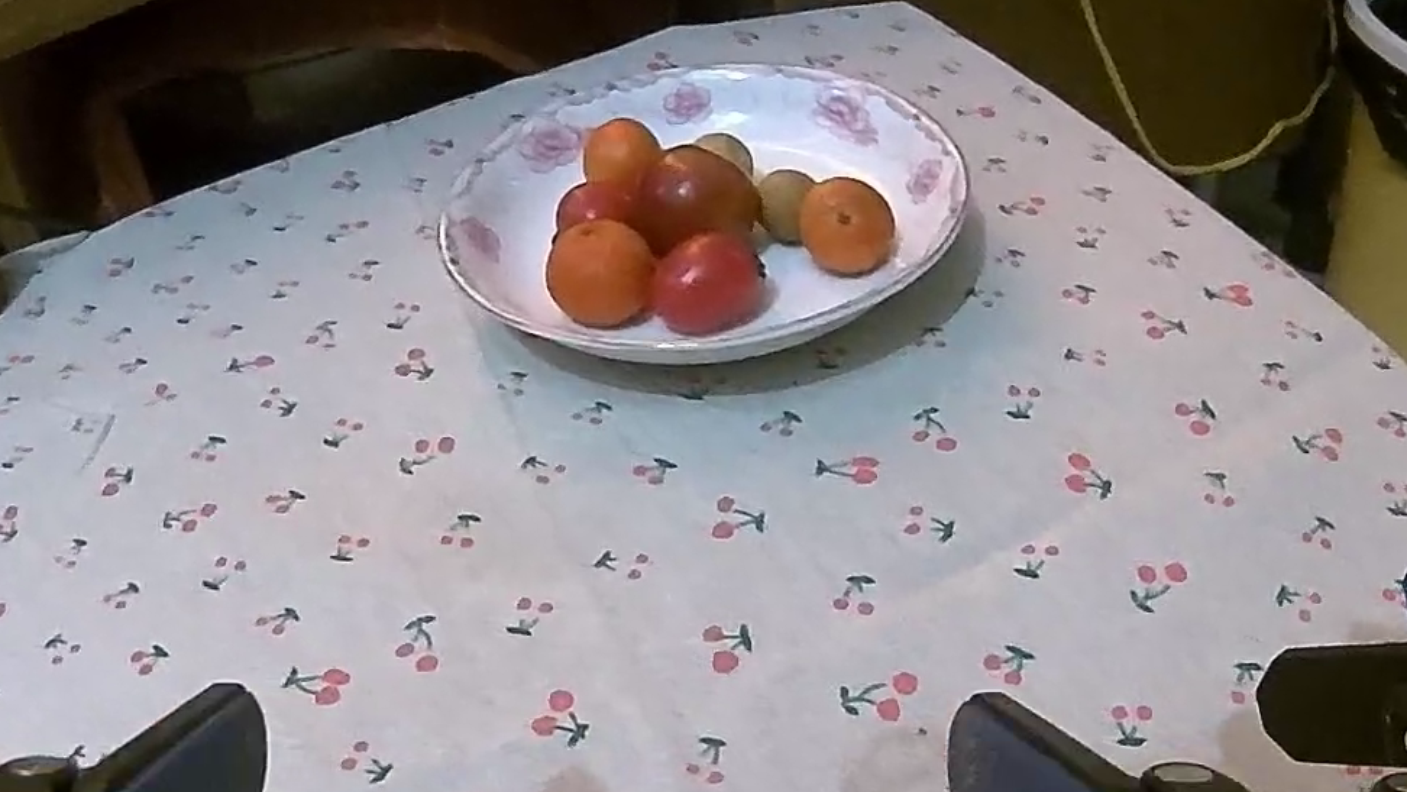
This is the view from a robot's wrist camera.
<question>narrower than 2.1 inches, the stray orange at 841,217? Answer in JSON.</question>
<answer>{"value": true}</answer>
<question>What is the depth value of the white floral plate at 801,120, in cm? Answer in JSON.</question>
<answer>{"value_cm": 40.8}</answer>
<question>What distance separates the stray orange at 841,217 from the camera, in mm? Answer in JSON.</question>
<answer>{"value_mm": 334}</answer>
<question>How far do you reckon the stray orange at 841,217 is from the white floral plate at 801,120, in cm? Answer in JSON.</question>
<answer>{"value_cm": 9.3}</answer>
